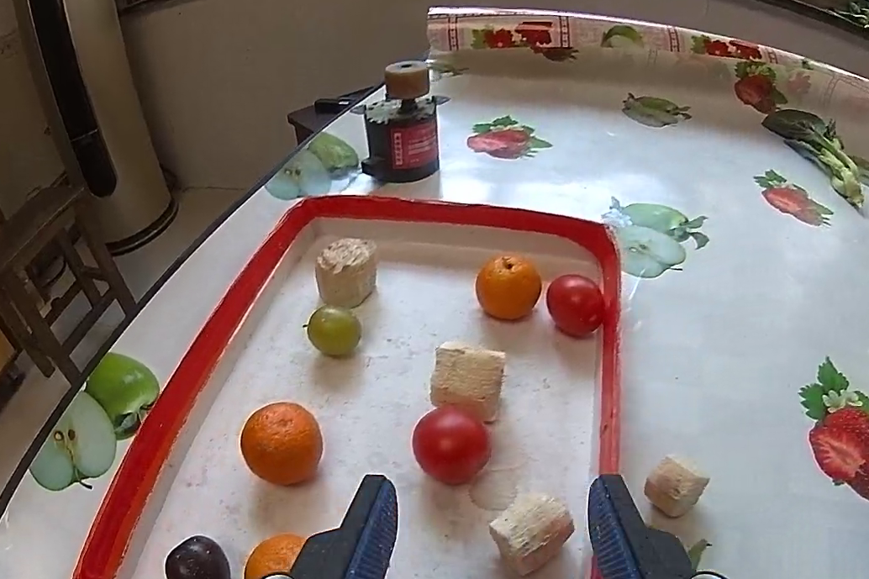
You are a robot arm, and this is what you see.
In this frame rotated by 180 degrees, is the green grape-like fruit at (332, 328) to the right or left of the pale cut block at (533, 528)?
right

From the camera's view, which way should the green grape-like fruit at (332, 328) not be slid if it is meant to get closer to the pale cut block at (533, 528) sideways: left or right?
left

